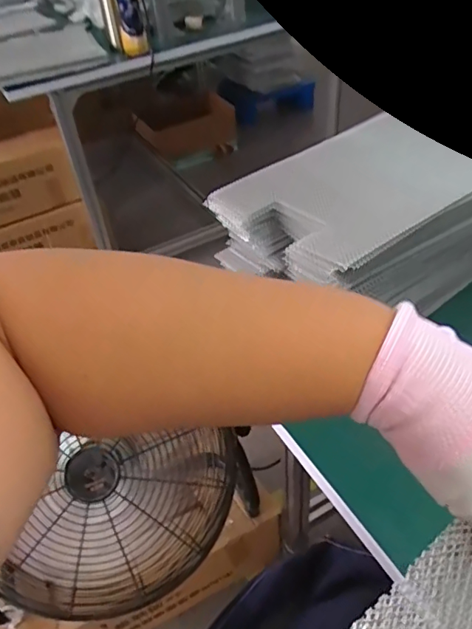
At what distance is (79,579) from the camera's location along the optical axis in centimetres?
71.3

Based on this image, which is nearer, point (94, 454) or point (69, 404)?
point (69, 404)

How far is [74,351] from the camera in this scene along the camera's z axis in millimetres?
219

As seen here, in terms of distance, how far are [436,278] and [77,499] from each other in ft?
1.89

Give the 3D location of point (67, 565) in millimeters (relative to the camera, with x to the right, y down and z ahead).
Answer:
(-245, 366, 708)

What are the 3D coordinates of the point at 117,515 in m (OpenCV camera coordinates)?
(-0.178, 0.304, 0.740)

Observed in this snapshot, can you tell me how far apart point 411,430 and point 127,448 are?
0.63 metres

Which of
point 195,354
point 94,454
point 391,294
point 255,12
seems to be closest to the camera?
point 195,354

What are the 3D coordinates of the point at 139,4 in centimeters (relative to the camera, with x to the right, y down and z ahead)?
(-26.3, -83.9, 142.6)

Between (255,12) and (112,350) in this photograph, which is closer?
(112,350)

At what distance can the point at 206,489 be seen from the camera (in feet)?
2.66

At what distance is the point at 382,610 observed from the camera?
0.26 m

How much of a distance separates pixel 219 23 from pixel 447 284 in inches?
54.88

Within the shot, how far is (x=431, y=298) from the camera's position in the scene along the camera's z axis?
55.3cm

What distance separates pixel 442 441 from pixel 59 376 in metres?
0.16

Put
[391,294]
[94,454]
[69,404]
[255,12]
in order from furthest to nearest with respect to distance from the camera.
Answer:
[255,12] → [94,454] → [391,294] → [69,404]

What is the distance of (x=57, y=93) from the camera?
59.63 inches

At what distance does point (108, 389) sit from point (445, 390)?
5.65 inches

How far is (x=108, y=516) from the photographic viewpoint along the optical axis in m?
0.73

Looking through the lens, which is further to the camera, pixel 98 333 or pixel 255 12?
pixel 255 12

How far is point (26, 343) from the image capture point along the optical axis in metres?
0.22

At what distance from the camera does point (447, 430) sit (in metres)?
0.20

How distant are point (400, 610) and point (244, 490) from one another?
2.410 feet
